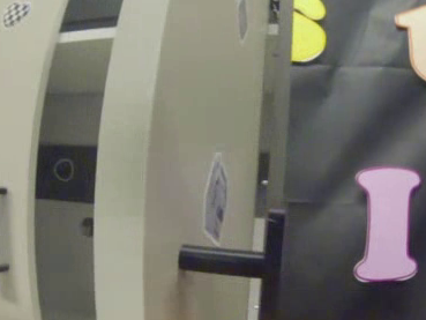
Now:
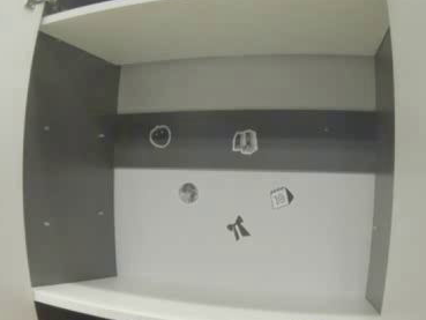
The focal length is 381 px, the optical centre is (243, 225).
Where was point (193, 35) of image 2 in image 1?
[88, 72]
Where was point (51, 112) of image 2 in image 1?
out of view
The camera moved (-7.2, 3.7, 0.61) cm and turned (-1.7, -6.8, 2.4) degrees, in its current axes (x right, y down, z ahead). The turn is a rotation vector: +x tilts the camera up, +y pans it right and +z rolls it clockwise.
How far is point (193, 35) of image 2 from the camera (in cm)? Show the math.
In image 1: (88, 72)
Lens distortion: too large to triangulate
Depth: about 33.4 cm
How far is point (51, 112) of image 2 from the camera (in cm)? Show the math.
In image 1: out of view, so can't triangulate
Depth: about 33.4 cm
